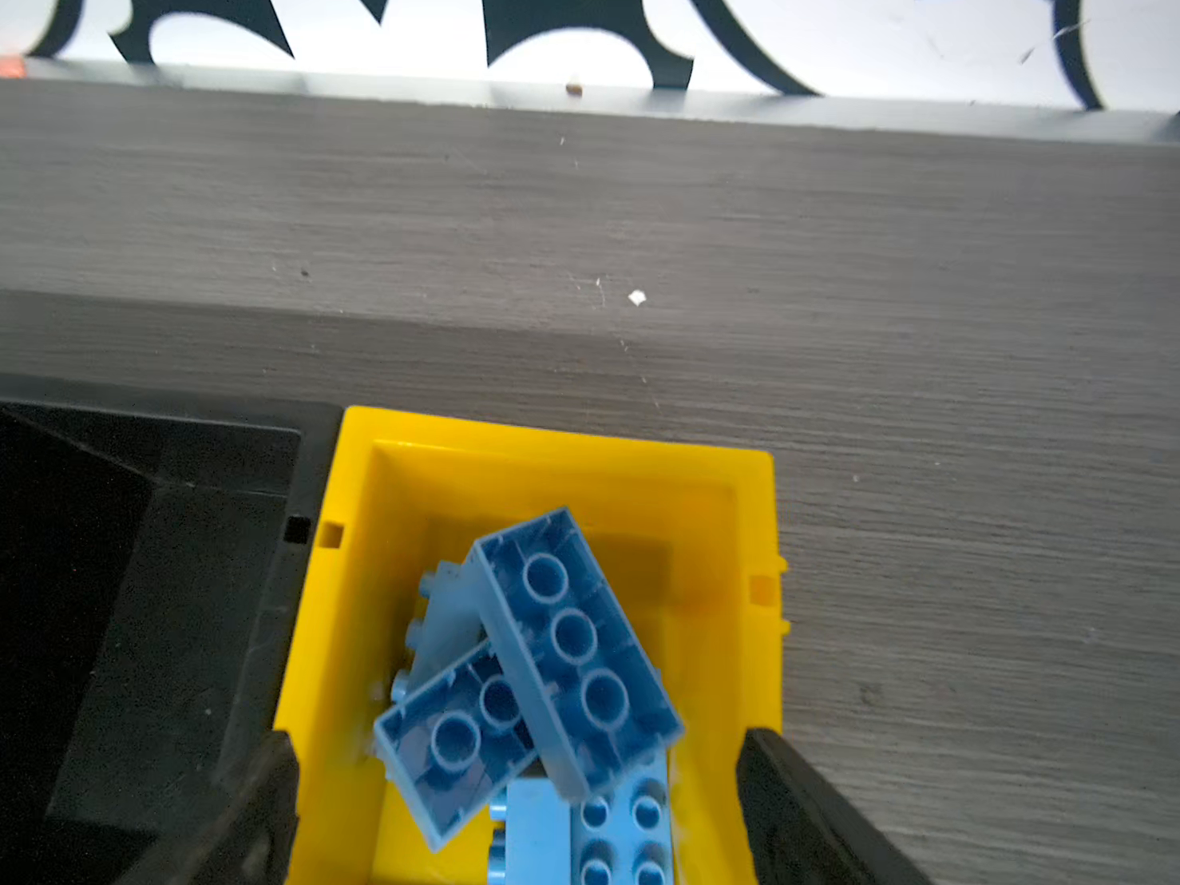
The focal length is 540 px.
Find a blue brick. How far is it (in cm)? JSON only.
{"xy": [532, 846], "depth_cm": 15.5}
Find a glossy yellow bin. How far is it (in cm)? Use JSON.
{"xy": [430, 482], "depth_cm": 17.0}
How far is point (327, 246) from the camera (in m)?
0.278
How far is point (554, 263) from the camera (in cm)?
26.8
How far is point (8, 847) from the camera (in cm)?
17.9
